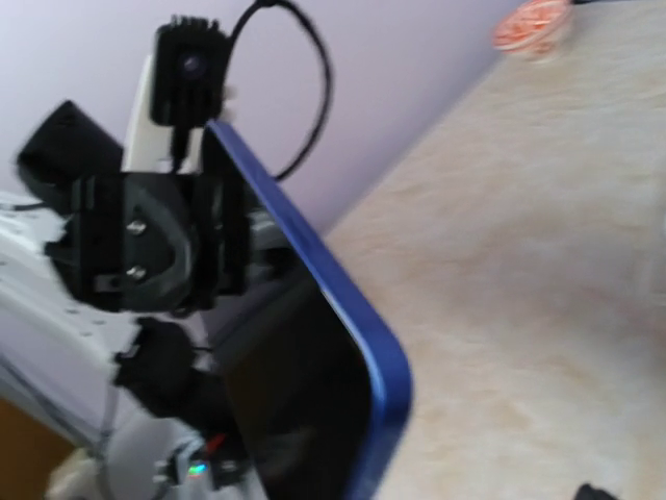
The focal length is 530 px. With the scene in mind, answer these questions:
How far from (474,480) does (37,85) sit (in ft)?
2.135

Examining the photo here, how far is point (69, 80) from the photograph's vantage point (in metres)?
0.617

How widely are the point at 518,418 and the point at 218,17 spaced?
0.588 meters

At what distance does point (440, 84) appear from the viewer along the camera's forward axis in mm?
783

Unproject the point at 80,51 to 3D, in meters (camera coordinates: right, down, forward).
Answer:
(-0.312, -0.251, 0.610)

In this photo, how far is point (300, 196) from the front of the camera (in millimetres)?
770

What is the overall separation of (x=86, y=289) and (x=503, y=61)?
2.293ft

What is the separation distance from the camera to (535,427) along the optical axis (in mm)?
336

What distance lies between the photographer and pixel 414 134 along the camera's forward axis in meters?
0.795

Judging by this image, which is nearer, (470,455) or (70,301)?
(470,455)

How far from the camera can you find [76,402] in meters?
0.757

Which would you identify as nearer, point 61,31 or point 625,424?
point 625,424

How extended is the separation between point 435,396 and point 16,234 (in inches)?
14.13

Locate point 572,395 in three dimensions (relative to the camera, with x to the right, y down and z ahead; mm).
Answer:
(165, 98, 332)

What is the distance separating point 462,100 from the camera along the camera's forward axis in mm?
750

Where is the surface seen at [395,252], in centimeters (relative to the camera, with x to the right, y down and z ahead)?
(7.7, 0.2, 60.0)

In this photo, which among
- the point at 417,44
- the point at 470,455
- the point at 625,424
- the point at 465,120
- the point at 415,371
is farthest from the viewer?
the point at 417,44

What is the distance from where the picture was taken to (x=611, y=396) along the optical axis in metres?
0.312

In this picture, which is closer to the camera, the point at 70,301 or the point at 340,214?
the point at 70,301

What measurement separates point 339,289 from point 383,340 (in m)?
0.015

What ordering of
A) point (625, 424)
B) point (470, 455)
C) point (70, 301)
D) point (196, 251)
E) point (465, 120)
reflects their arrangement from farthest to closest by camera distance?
point (465, 120)
point (70, 301)
point (470, 455)
point (625, 424)
point (196, 251)

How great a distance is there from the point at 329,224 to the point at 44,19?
0.483 metres

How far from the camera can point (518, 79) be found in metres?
0.679
